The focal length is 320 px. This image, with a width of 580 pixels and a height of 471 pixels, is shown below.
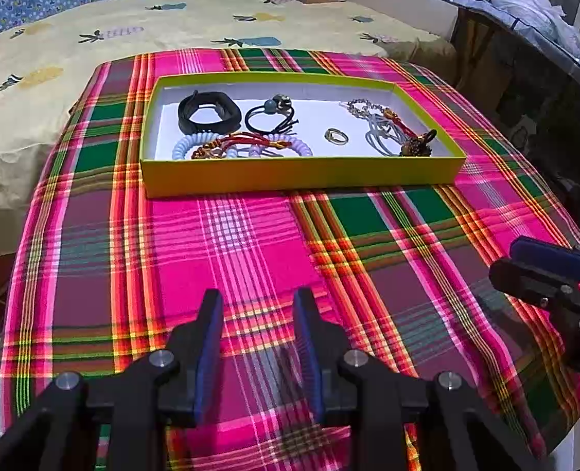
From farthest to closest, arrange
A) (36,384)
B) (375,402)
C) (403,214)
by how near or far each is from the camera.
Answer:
1. (403,214)
2. (36,384)
3. (375,402)

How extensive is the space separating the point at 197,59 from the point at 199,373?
42.9 cm

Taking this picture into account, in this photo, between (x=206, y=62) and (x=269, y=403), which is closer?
(x=269, y=403)

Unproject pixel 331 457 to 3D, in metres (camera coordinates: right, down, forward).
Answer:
(0.023, 0.109, 0.126)

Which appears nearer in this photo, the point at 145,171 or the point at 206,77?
the point at 145,171

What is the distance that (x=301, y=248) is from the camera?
207mm

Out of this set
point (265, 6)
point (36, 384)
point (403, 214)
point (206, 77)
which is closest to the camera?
point (36, 384)

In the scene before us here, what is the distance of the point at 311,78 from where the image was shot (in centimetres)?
32.0

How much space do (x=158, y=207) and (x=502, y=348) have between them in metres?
0.264

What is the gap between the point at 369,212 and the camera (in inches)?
9.43

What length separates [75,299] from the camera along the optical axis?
0.497ft

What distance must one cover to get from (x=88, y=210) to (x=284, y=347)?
163 mm

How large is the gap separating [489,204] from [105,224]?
1.129 ft

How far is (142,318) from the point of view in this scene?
6.17 inches

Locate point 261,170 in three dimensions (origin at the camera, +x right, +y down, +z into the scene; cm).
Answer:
(-1.9, -4.4, 21.3)

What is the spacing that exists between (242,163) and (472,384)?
0.209 metres

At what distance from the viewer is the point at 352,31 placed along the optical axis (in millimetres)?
897

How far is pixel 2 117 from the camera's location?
34.8cm

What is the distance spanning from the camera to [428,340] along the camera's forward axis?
0.580 feet

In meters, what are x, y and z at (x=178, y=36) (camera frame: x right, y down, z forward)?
(-0.276, -0.511, 0.660)

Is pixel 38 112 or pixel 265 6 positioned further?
pixel 265 6

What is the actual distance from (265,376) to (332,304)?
5.9 cm

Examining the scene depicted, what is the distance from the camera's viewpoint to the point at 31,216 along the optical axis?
0.180 meters
